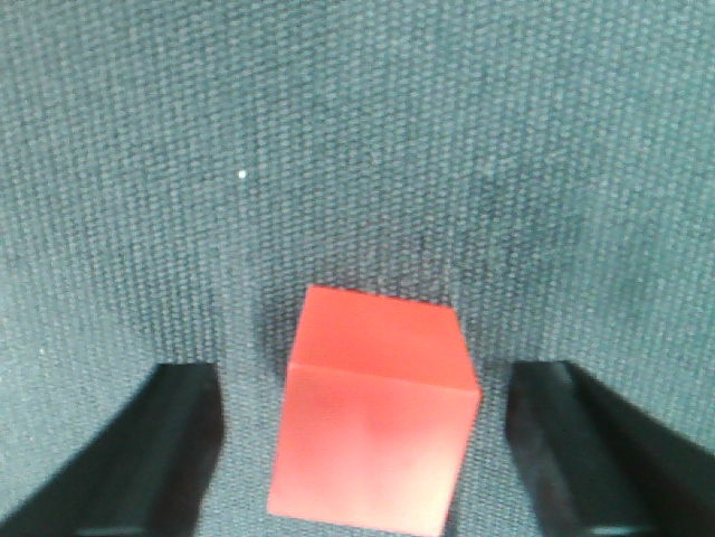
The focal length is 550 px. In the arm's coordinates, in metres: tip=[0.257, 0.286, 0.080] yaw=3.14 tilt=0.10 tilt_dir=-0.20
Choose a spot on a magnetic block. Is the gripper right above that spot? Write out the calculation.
Magnetic block: at (374, 420)
Spot straight below the gripper: (357, 388)
Gap right in the picture ~ 0.005 m
Gap up in the picture ~ 0.008 m, ignoring height (the point only appears below the landing spot because of the viewpoint)
Picture right, in the arm's axes = (cos(yaw), sin(yaw)) = (cos(3.14), sin(3.14)) = (-1.000, 0.002)
Picture up, in the arm's axes = (-sin(yaw), cos(yaw)) = (-0.002, -1.000)
Move = gap right * picture right + gap up * picture up = 0.005 * (-1.000, 0.002) + 0.008 * (-0.002, -1.000) = (-0.005, -0.008) m
New position = tip + move = (0.257, 0.286) + (-0.005, -0.008) = (0.252, 0.278) m
Length of the move = sqrt((-0.005)**2 + (-0.008)**2) = 0.009 m
Lined up (within 0.02 m)? 0.009 < 0.02, so yes
